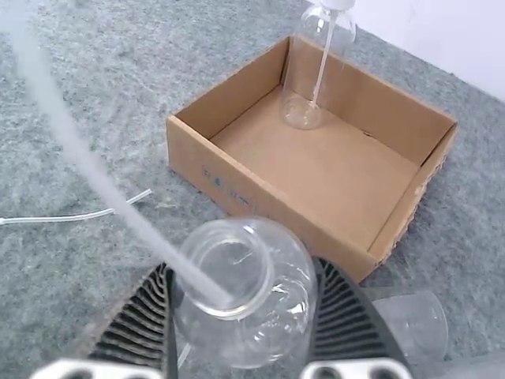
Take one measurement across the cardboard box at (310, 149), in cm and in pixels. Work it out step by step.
Real size ≈ 15.5 cm
Edges: (205, 94), (416, 205)
Apparent size = √((416 - 205)² + (205 - 94)²) = 238 px
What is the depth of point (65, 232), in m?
0.234
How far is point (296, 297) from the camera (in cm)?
11.5
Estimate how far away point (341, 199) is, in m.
0.265
